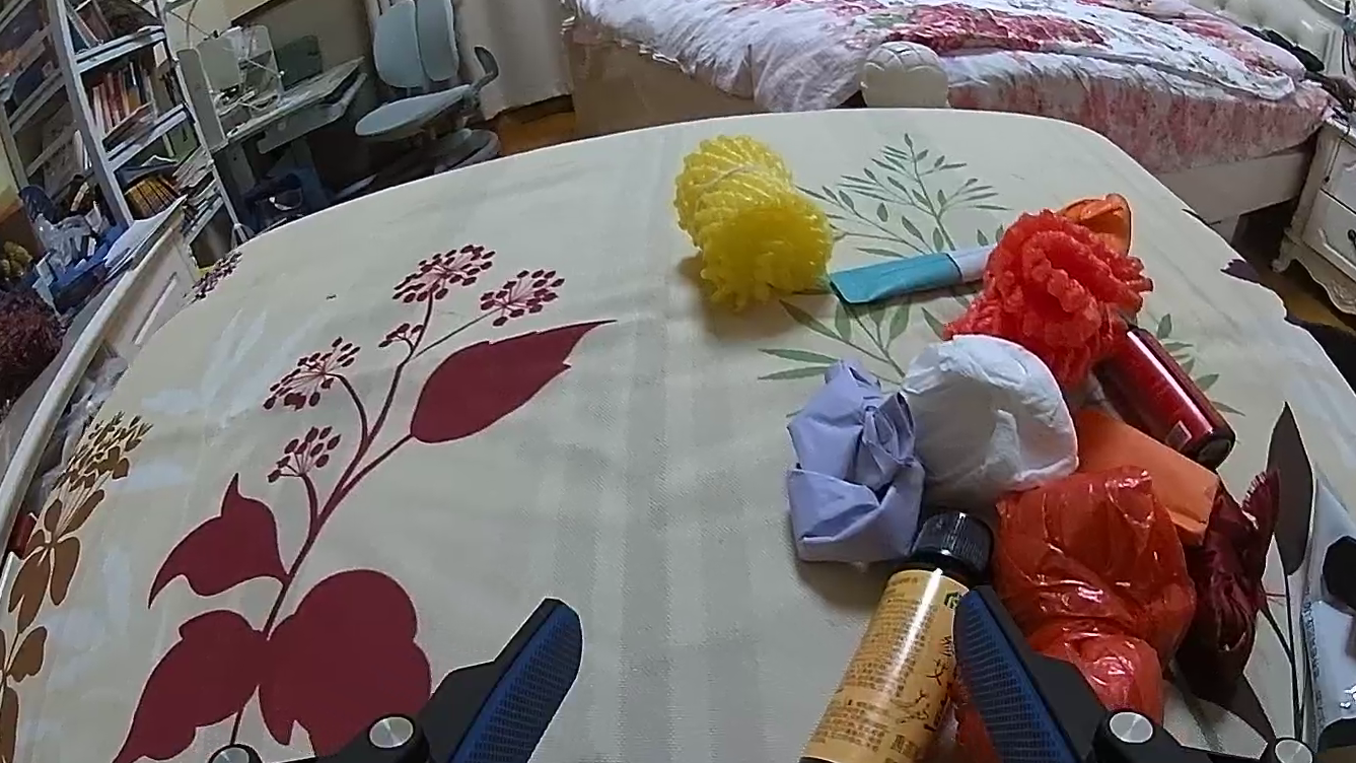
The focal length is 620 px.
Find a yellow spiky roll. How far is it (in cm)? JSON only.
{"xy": [759, 231], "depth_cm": 21.0}
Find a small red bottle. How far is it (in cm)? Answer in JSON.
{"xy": [1148, 388], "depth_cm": 17.4}
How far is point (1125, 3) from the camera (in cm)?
120.6
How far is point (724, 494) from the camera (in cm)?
17.4
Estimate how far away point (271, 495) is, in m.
0.184
